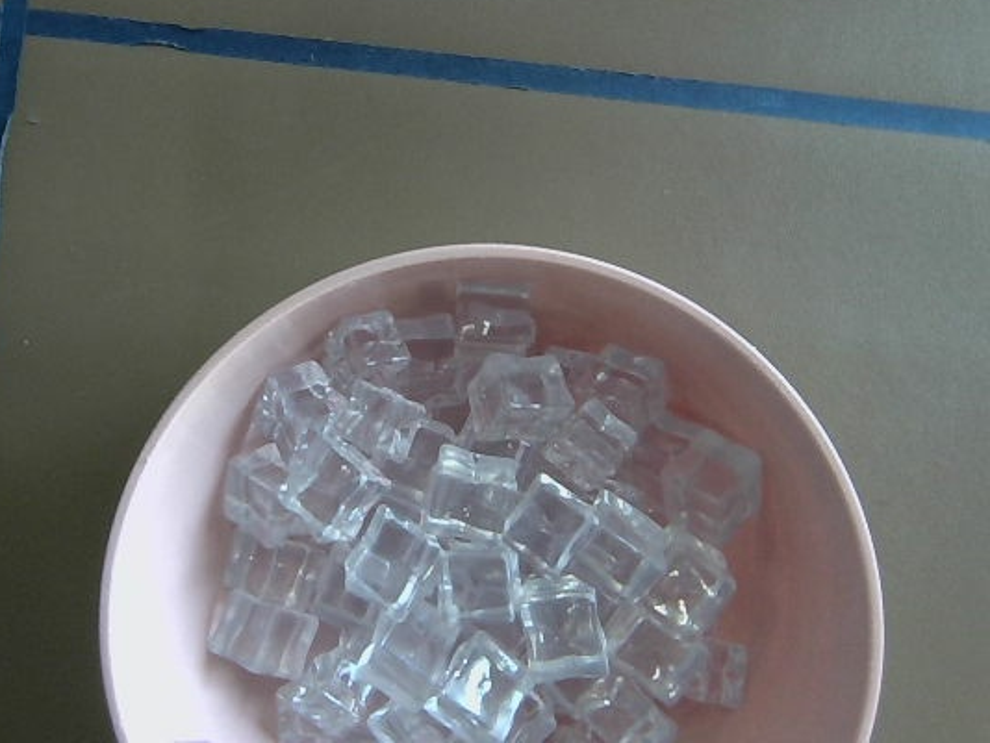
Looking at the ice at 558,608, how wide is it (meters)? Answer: 0.022 m
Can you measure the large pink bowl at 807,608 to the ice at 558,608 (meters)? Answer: About 0.070 m apart.
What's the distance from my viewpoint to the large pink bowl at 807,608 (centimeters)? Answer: Estimated at 24.3 cm.
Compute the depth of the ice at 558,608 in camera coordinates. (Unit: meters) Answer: I'd say 0.257 m.
